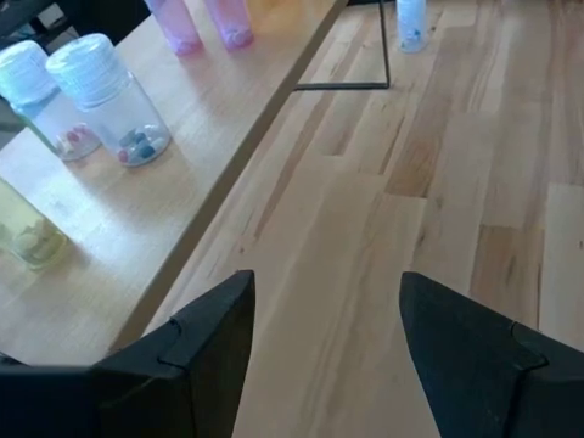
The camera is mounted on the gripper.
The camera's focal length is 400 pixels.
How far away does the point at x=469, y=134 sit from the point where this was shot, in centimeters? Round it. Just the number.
37
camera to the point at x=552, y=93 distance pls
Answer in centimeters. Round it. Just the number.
37
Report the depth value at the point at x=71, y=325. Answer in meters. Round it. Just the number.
0.16
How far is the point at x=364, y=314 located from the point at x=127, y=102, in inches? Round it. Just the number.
8
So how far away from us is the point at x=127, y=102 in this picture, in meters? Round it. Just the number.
0.20
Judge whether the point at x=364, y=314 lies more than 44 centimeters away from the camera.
no
